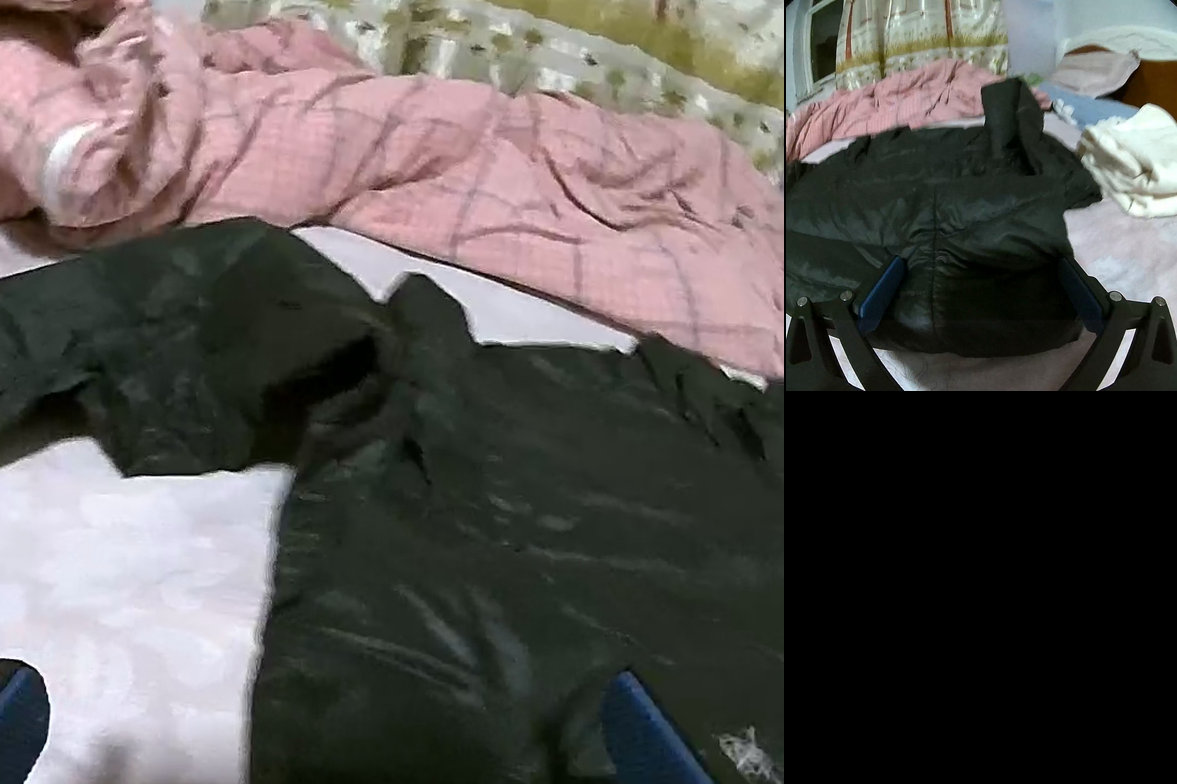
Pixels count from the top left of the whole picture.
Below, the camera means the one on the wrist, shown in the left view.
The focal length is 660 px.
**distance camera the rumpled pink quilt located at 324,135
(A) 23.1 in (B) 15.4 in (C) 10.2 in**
A

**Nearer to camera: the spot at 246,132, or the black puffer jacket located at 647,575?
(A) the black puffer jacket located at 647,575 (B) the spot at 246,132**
A

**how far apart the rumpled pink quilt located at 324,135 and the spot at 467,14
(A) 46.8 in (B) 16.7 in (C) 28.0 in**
C

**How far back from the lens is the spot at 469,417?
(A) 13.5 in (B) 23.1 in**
A

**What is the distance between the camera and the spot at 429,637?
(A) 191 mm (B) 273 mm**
A

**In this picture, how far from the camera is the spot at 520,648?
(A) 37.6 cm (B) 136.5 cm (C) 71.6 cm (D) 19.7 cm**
D

